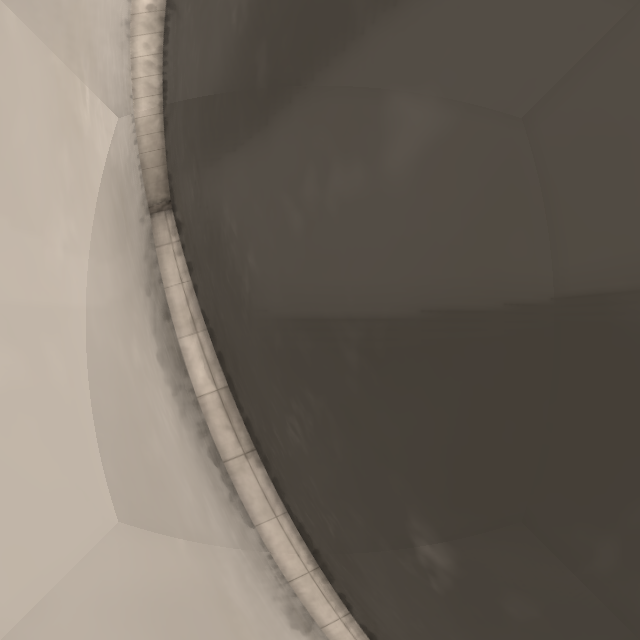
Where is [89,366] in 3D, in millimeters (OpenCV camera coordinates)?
(-121, 24, 122)

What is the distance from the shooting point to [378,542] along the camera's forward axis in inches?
10.09

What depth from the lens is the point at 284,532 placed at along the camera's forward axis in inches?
39.64

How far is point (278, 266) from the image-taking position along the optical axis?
25.8 centimetres

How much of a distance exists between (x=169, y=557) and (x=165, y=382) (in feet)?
1.095

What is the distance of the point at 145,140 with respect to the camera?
1170 mm

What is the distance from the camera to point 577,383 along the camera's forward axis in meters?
0.067

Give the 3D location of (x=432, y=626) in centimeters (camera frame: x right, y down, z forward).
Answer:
(13.3, 36.2, 19.9)

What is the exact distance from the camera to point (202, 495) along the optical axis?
297 millimetres

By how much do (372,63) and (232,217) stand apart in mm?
292

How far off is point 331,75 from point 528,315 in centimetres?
14.2

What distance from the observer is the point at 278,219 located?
228 mm

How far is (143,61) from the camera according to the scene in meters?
0.799

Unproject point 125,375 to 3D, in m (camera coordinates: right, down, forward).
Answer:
(-0.148, 0.042, 0.191)

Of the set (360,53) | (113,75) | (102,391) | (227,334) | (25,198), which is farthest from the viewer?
(227,334)

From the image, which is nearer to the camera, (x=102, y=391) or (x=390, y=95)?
(x=390, y=95)

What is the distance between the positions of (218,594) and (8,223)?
0.239 meters

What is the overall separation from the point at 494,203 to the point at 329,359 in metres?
0.166

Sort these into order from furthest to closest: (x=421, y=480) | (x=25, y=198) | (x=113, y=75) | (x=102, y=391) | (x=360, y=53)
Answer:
(x=113, y=75)
(x=421, y=480)
(x=102, y=391)
(x=360, y=53)
(x=25, y=198)

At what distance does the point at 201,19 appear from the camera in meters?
0.264

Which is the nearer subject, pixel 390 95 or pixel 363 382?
pixel 390 95

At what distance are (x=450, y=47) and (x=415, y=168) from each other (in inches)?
1.97

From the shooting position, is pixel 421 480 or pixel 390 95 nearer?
pixel 390 95
